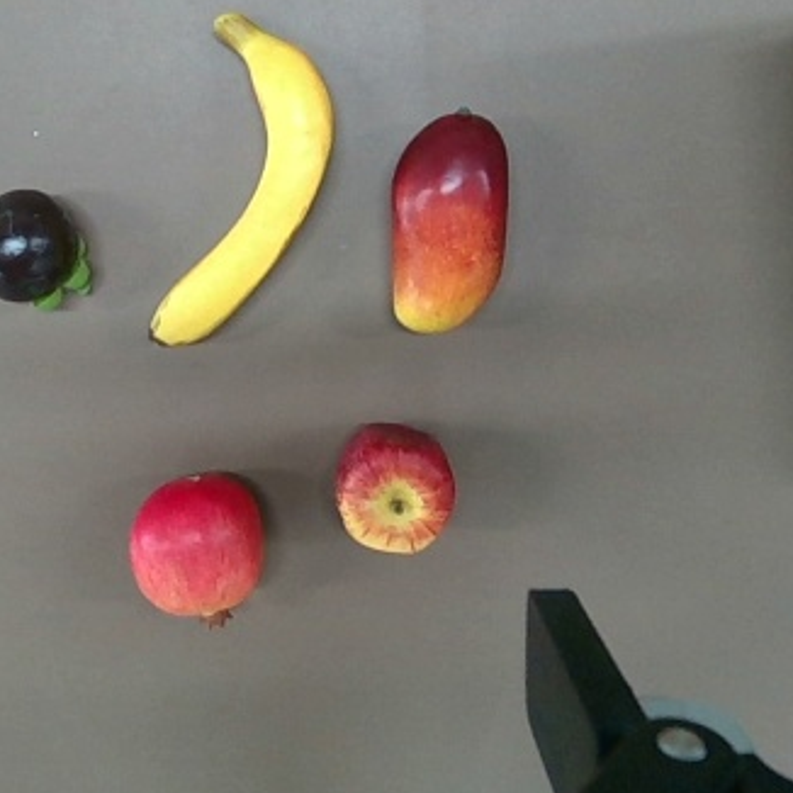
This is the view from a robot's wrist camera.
finger-to-apple at [395, 490] gap:
36 centimeters
the yellow banana offset left or right of the jaws:
5 centimeters to the left
approach-axis distance from the jaw tips to the yellow banana:
36 centimeters
